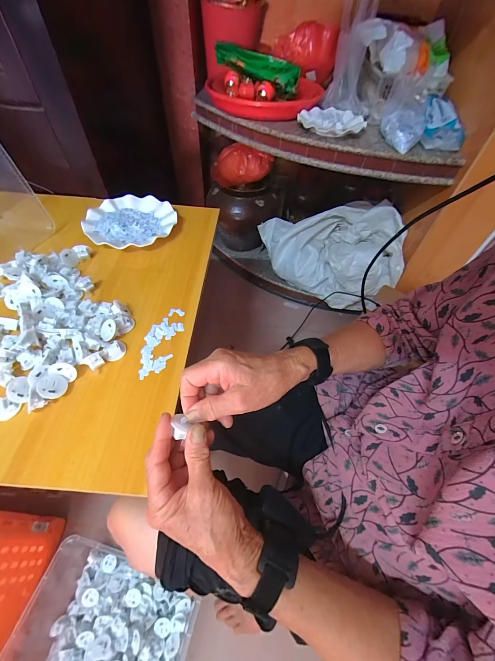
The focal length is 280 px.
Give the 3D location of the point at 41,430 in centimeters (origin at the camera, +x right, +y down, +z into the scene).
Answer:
(-25.2, 12.2, 33.8)

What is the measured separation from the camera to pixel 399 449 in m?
0.29

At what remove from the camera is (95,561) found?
620 mm

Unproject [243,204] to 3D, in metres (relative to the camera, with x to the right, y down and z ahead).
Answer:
(-0.014, -0.490, 1.075)

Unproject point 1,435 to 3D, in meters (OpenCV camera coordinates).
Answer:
(-0.297, 0.127, 0.333)

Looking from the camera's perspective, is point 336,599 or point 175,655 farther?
point 175,655

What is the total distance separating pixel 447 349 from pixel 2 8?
819 mm

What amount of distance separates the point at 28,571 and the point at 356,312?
1189 millimetres

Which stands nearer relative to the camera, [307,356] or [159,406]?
[307,356]

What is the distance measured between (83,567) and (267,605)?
24.42 inches

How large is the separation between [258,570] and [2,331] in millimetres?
463

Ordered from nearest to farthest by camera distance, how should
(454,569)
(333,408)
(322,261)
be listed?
(454,569)
(333,408)
(322,261)

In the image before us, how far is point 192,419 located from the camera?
0.938ft

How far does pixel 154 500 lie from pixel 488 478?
26.1cm

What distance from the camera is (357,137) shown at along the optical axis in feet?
2.36

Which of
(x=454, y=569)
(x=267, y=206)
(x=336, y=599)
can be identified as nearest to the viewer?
(x=454, y=569)

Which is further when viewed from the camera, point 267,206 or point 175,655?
point 267,206

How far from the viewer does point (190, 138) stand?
103.8 centimetres

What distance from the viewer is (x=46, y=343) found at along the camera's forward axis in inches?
15.77

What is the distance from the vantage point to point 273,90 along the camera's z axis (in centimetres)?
78.9

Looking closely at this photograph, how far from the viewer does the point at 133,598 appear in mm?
586

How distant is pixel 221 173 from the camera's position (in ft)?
3.33

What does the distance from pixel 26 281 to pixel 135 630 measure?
0.70 m
